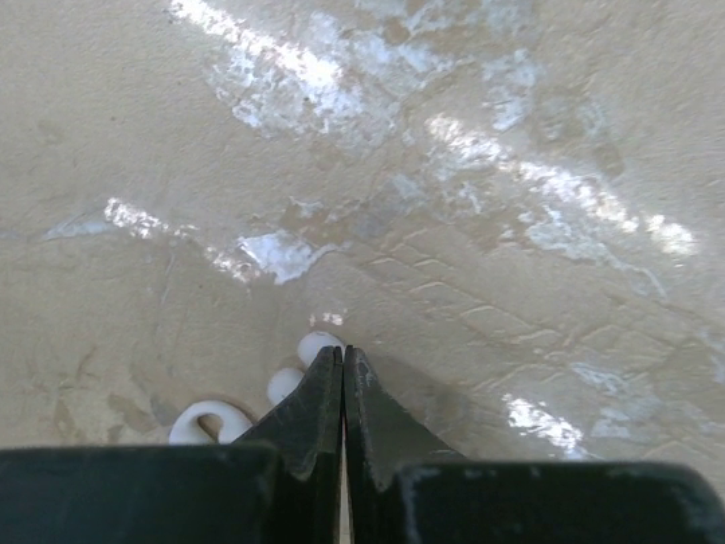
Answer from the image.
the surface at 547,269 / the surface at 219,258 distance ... 100 millimeters
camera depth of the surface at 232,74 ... 160 millimeters
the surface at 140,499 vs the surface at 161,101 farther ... the surface at 161,101
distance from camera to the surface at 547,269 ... 156 millimeters
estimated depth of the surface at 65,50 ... 165 millimeters
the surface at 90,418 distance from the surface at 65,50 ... 122 millimeters
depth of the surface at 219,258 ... 167 millimeters
